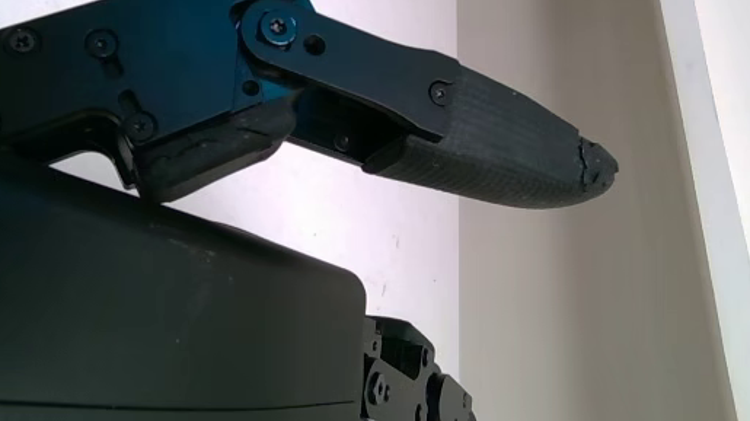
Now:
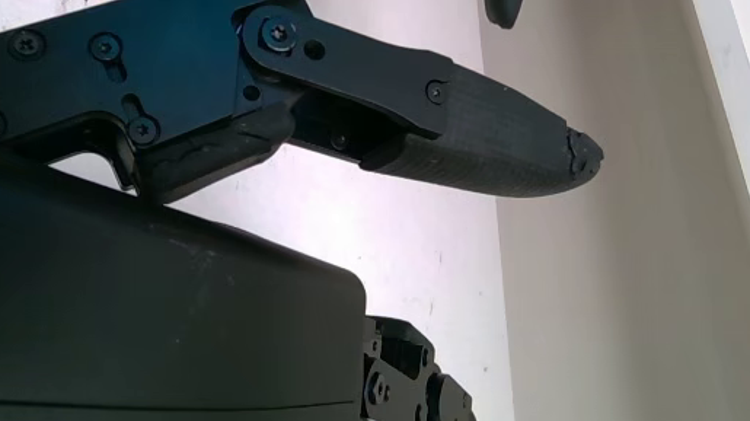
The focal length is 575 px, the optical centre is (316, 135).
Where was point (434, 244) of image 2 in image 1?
[392, 229]
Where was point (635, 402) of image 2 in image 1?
[578, 395]
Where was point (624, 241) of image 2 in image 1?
[580, 241]
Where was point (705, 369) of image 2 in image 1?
[645, 366]
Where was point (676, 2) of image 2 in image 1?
[649, 13]
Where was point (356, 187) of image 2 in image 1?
[317, 167]
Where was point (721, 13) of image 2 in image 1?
[687, 27]
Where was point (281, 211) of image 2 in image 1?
[240, 184]
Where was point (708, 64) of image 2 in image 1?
[671, 75]
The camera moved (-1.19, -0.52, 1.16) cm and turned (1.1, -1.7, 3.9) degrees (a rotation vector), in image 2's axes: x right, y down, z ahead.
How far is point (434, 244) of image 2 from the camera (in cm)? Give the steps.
Same point in image 1: (392, 229)
Lens distortion: small
Corrected for the turn = (392, 229) rotated by (-1.1, 1.7, -3.9) degrees = (416, 235)
Shift in x = 416 - 434 = -18 px
Pixels from centre = 416 - 316 = 100 px
Depth = (focal length * move right - pixels from centre * move ahead) / shift = (575 * (-1.19) - 100 * 1.16) / (-18) = (-684.25 - 116) / (-18) = -800.25 / (-18) = 44.5 cm
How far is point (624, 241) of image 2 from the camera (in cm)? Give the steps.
Same point in image 1: (580, 241)
Lens distortion: small
Corrected for the turn = (580, 241) rotated by (-1.1, 1.7, -3.9) degrees = (609, 235)
Shift in x = 609 - 624 = -15 px
Pixels from centre = 609 - 316 = 293 px
Depth = (focal length * move right - pixels from centre * move ahead) / shift = (575 * (-1.19) - 293 * 1.16) / (-15) = (-684.25 - 339.88) / (-15) = -1024.13 / (-15) = 68.3 cm
